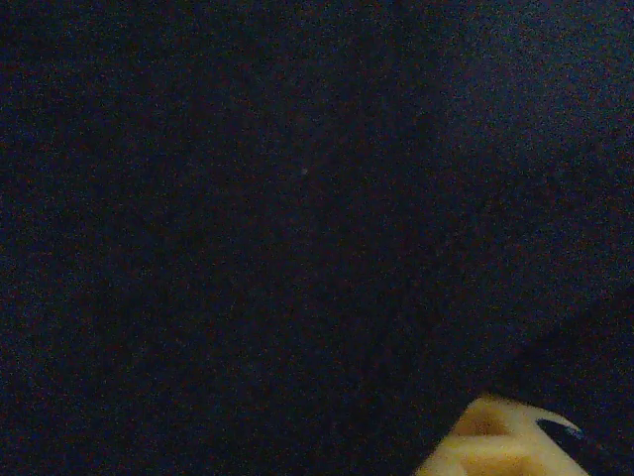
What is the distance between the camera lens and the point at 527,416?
65 millimetres

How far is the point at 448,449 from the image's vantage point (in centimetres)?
5.7

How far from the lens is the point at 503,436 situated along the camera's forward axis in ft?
0.196
